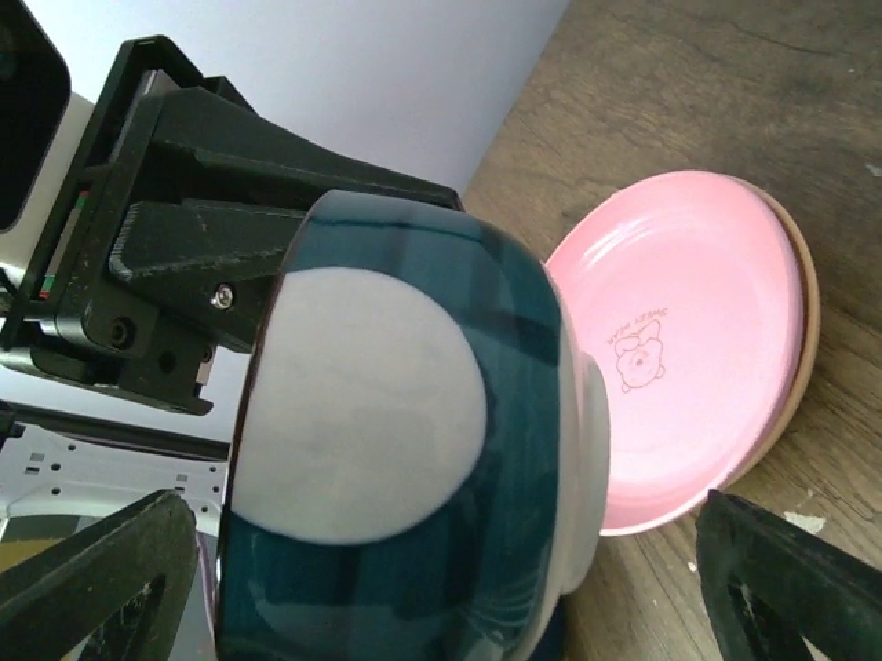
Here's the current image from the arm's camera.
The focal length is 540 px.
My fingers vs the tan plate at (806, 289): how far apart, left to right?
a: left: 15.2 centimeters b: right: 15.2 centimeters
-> b
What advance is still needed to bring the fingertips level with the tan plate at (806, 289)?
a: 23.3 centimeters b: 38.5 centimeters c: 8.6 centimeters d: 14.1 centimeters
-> d
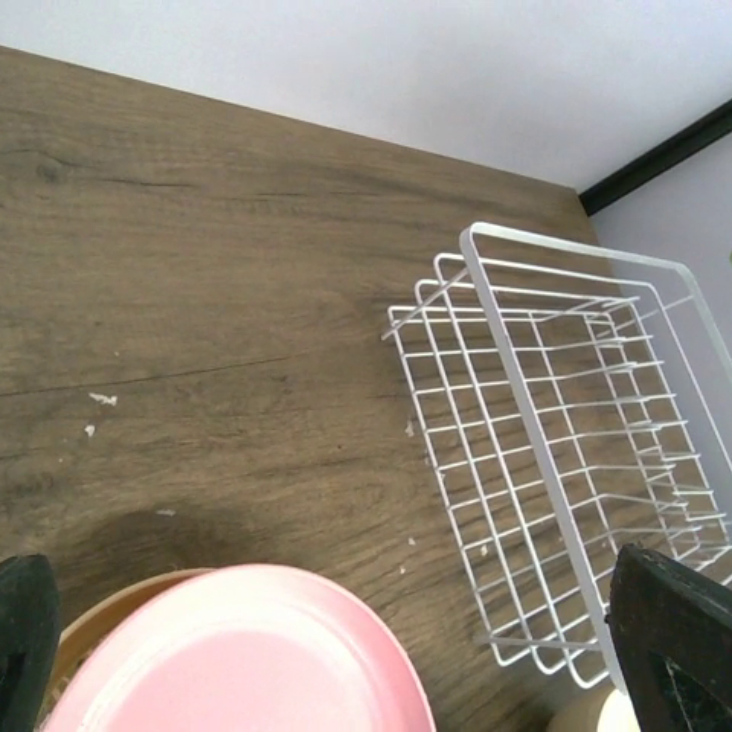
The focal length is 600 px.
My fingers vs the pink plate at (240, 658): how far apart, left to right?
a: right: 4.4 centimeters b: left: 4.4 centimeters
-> b
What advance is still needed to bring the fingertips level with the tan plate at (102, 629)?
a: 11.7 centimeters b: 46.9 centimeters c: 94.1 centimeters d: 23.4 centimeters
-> a
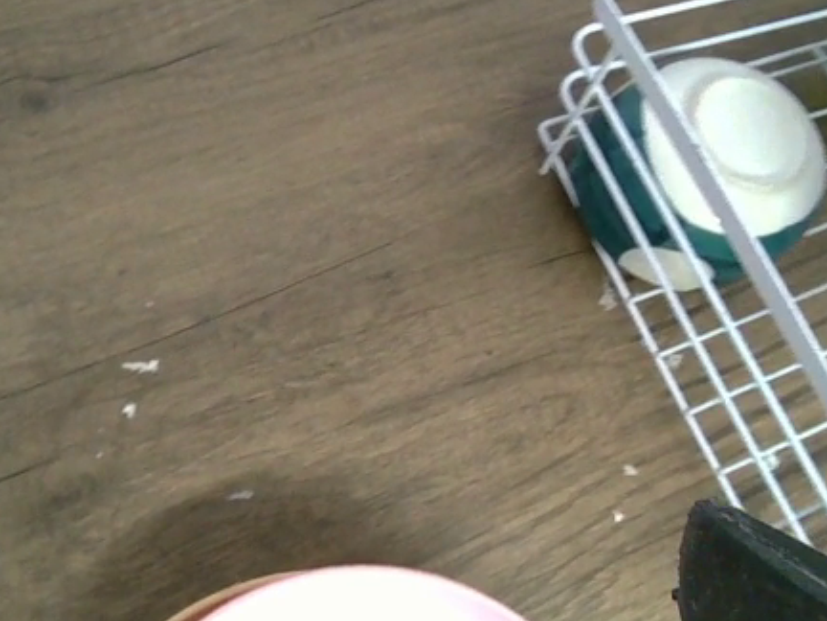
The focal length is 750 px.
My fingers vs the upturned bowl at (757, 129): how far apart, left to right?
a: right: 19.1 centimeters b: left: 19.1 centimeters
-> a
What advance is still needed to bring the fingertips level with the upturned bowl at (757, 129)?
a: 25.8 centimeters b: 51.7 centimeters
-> a
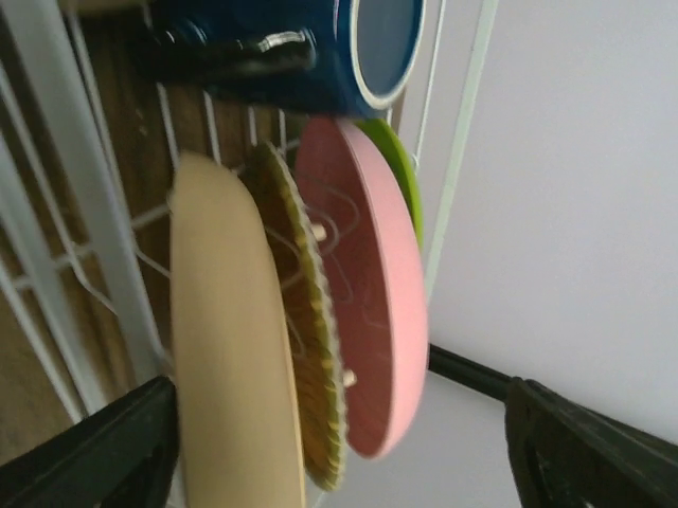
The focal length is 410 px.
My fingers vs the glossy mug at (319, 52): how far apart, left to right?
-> left: 0.9 centimeters
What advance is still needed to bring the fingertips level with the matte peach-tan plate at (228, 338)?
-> 0.7 centimeters
